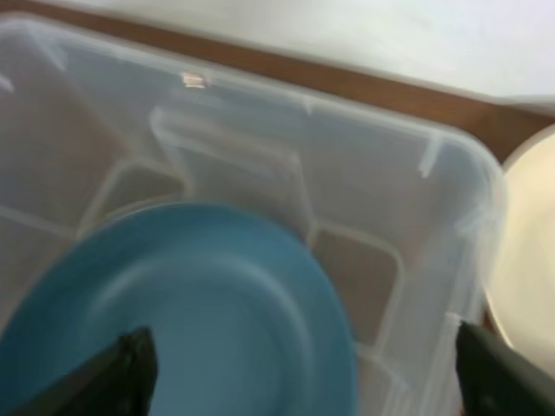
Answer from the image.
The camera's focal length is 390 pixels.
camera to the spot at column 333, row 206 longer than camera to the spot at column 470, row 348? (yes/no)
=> yes
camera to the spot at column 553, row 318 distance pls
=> 247 mm
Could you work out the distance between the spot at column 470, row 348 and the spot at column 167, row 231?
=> 211 mm
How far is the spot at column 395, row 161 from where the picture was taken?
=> 179 mm
